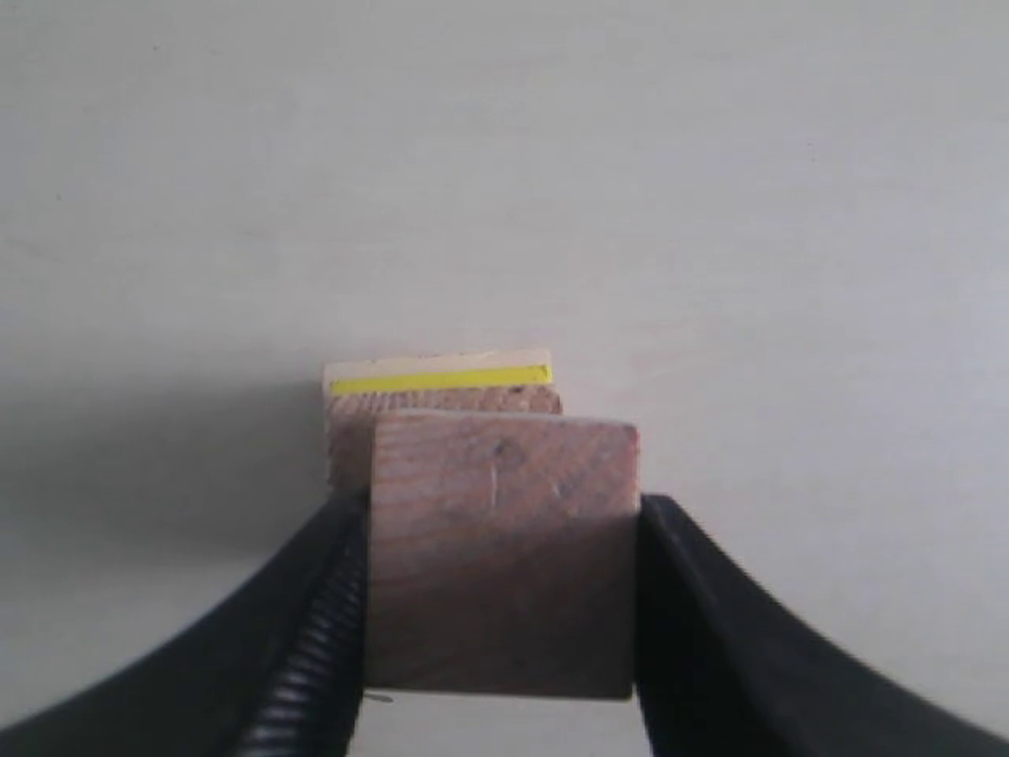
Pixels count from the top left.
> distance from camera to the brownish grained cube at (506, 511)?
The brownish grained cube at (506, 511) sits about 0.11m away.
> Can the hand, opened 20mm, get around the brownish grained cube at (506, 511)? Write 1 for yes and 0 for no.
0
